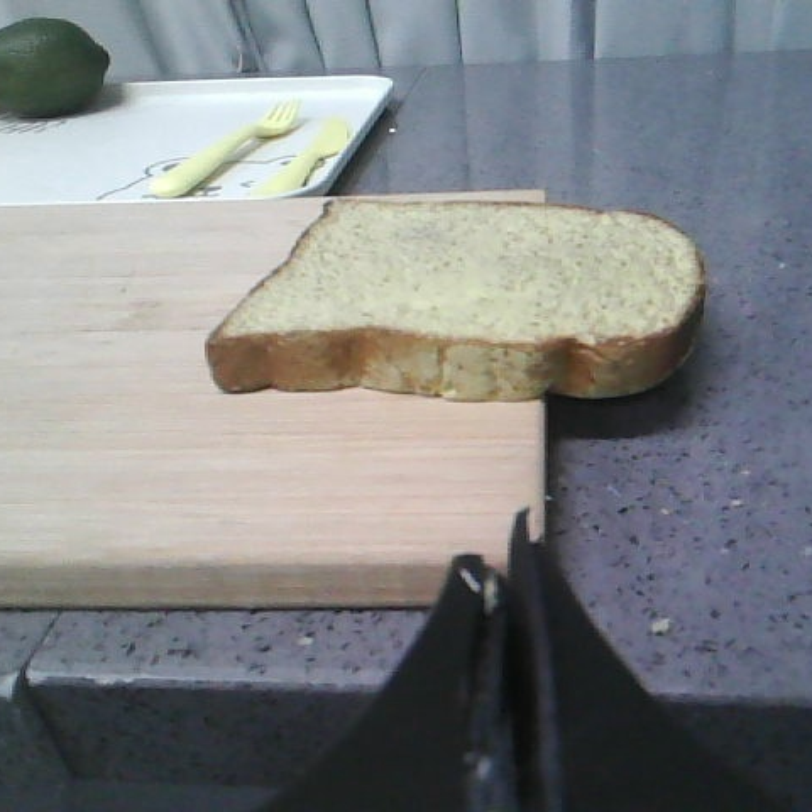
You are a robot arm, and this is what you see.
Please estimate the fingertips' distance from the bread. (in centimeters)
15.4 centimeters.
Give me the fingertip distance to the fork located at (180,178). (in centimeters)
39.0 centimeters.
